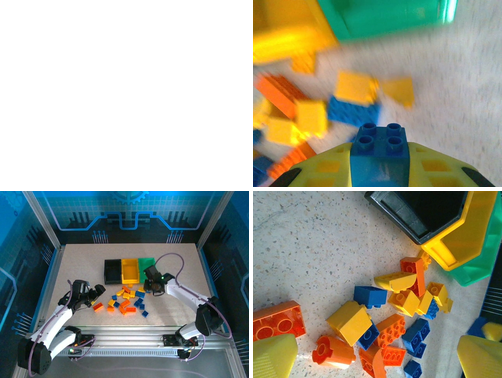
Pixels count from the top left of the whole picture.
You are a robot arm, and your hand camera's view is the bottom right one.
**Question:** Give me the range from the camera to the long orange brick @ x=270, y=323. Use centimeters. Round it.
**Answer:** about 14 cm

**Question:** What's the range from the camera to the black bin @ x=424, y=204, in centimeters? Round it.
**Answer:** about 26 cm

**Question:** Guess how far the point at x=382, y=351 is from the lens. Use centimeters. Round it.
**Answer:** about 27 cm

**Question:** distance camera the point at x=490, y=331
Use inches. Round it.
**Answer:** about 11 in

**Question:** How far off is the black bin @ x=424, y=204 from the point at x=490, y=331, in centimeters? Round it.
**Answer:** about 24 cm

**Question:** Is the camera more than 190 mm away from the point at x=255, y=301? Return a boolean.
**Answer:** false

